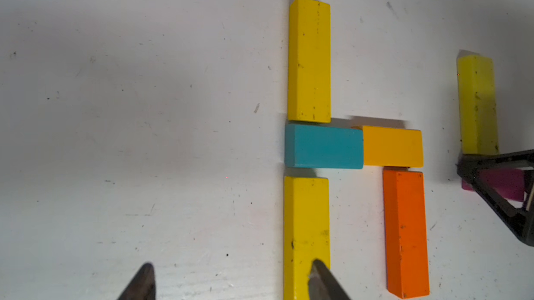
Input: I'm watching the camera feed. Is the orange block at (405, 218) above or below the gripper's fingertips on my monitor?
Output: above
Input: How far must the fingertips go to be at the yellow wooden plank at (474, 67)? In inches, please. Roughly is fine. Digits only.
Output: 12
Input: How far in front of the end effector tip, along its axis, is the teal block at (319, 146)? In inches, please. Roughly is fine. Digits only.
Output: 5
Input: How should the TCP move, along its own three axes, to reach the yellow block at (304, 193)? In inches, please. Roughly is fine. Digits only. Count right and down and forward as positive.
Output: 2, 2, 4
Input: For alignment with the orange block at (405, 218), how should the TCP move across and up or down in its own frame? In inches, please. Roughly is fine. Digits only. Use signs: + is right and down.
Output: 5, 3
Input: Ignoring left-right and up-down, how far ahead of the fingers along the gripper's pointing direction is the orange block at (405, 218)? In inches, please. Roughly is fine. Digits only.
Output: 4
